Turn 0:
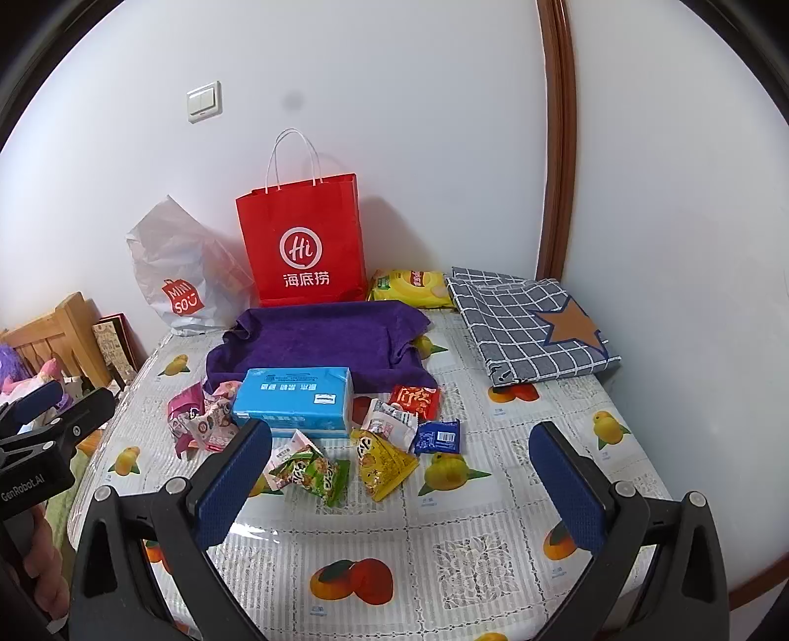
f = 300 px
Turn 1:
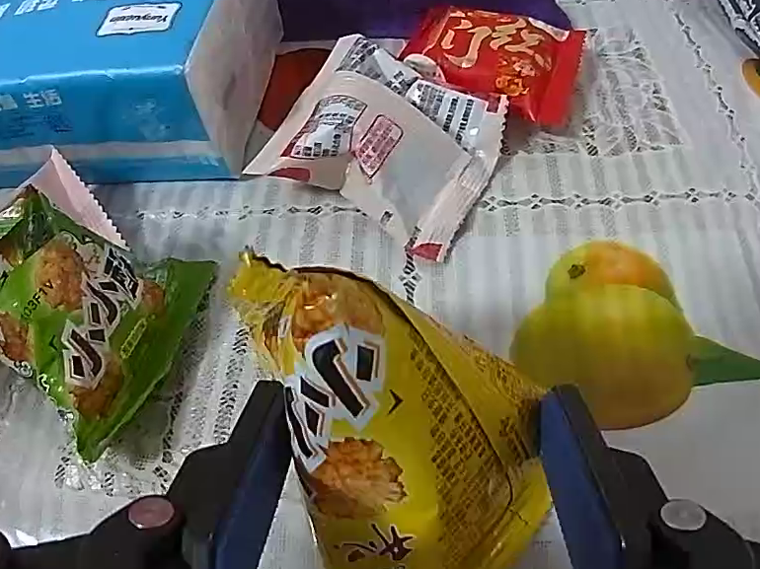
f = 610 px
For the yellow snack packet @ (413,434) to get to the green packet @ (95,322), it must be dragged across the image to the left.
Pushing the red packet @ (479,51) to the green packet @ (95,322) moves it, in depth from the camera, closer
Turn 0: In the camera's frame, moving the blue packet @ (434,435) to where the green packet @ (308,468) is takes 14 centimeters left, 2 centimeters down and 7 centimeters back.
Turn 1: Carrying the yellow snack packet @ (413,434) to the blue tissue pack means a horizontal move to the left in the frame.
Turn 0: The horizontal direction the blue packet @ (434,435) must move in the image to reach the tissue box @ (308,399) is left.
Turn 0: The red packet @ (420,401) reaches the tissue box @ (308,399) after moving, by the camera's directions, 14 centimeters left, 1 centimeter up and 4 centimeters back.
